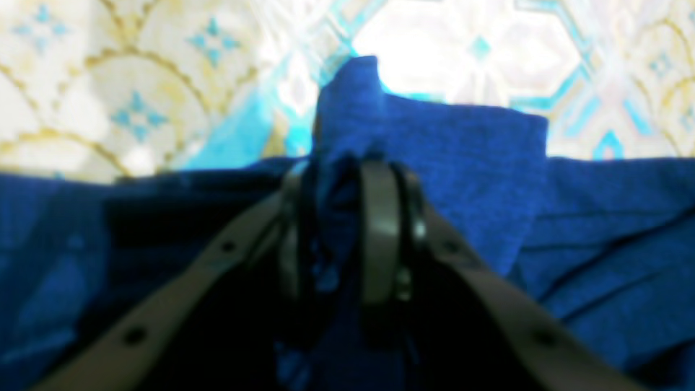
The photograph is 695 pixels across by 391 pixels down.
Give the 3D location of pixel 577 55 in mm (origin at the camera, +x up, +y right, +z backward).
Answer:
(48, 78, -135)

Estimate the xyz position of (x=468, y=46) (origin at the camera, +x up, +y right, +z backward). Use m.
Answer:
(0.046, 0.037, -0.122)

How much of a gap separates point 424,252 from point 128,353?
0.060 m

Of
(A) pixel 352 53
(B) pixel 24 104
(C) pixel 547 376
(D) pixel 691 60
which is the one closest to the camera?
(C) pixel 547 376

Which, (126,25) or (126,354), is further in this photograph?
(126,25)

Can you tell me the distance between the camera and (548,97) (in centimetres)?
13.4

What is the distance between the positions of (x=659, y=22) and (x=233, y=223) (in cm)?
16.5

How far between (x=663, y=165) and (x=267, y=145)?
156 millimetres

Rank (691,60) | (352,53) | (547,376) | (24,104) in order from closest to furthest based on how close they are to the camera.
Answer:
(547,376), (24,104), (352,53), (691,60)

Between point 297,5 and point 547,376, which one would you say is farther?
point 297,5

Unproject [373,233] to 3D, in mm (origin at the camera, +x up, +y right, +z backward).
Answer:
(-9, 6, -92)

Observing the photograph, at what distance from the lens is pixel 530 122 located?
0.417 feet

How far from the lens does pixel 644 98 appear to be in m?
0.147

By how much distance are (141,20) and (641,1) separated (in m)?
0.162

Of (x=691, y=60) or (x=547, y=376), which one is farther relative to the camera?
(x=691, y=60)

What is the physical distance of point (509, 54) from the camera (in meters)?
0.127

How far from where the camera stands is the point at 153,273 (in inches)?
3.88

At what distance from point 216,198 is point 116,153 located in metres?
0.026

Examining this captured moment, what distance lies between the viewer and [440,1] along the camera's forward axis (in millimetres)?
117

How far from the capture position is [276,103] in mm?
107

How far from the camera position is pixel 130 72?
9.6cm

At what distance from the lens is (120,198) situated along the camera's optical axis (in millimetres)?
96

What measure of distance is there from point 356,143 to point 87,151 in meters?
0.066
